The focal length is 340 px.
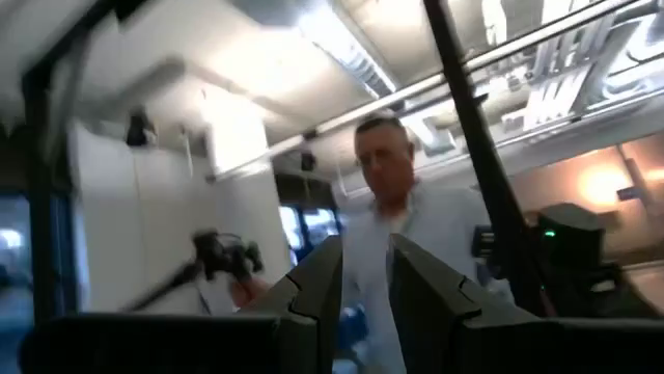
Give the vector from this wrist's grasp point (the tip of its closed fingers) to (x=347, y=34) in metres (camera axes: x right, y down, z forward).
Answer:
(0.057, -0.878, 1.740)

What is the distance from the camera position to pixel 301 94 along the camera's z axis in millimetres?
2675

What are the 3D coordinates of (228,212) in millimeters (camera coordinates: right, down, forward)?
(-962, 198, 3044)

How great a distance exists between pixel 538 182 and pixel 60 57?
13.748 ft

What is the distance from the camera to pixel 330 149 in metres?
3.550

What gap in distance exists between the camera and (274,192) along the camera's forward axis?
3.344 metres

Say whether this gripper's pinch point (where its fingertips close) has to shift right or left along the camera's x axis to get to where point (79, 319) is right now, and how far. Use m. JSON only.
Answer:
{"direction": "left", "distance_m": 0.036}

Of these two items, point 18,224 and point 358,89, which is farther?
point 358,89

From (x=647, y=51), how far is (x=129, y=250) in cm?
428.2

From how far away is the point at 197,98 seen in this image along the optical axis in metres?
2.467

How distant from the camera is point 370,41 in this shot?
7.229 feet

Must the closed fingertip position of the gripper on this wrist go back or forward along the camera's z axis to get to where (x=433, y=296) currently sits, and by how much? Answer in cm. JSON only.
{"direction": "back", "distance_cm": 4.2}

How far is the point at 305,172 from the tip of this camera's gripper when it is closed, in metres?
3.821

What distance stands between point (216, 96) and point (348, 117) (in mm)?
1064

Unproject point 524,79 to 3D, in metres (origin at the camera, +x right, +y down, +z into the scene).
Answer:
(1.624, -0.950, 2.854)

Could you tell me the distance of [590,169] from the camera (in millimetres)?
3581

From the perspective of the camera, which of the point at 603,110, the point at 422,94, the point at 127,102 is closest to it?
the point at 127,102

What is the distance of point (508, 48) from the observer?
89.95 inches

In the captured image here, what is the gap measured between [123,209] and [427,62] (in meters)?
2.472

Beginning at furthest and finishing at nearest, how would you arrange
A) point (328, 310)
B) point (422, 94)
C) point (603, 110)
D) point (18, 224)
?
point (603, 110) → point (422, 94) → point (18, 224) → point (328, 310)

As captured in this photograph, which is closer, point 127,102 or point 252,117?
point 127,102

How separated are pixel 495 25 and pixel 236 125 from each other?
6.864 ft

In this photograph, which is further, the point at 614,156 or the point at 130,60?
the point at 614,156

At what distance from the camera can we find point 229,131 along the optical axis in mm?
2989

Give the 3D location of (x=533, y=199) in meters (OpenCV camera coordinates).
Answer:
(2.247, 0.107, 3.769)

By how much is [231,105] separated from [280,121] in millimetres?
475

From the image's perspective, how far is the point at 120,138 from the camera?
250.0 cm
